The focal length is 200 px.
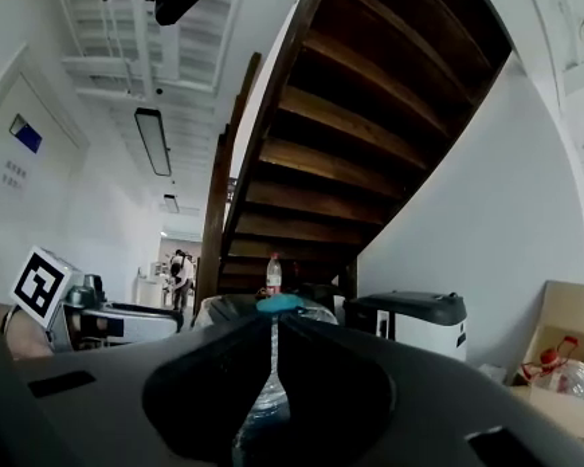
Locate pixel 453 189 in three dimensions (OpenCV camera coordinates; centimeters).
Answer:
(108.1, -27.1, 115.7)

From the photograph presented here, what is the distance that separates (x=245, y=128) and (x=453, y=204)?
152.7 centimetres

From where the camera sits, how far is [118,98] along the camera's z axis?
3.295ft

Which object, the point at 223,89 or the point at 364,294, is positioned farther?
the point at 364,294

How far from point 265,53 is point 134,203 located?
3.228 m

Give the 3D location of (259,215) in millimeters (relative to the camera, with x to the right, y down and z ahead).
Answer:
(-225, -126, 1401)

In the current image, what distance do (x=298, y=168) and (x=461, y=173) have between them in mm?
1081

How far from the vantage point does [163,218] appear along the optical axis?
4.132 m

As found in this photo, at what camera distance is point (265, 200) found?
1.188 m

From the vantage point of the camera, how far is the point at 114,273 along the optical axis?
7.750 ft

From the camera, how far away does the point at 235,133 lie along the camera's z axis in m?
1.281

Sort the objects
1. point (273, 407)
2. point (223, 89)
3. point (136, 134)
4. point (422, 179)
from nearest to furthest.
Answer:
1. point (273, 407)
2. point (223, 89)
3. point (422, 179)
4. point (136, 134)

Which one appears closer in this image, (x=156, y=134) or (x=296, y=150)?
(x=296, y=150)

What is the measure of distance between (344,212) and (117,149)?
2.664 metres

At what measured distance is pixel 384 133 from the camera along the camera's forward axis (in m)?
1.066

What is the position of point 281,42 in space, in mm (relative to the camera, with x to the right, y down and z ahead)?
(-38, -985, 795)

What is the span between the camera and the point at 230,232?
4.311ft

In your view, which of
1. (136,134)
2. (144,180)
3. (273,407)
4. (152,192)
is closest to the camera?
(273,407)

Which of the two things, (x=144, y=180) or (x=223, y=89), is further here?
(x=144, y=180)

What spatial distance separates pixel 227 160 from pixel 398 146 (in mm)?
1255

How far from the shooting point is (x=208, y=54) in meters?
1.026

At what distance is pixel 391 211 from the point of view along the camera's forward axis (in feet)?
5.177

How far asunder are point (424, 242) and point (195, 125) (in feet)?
7.705
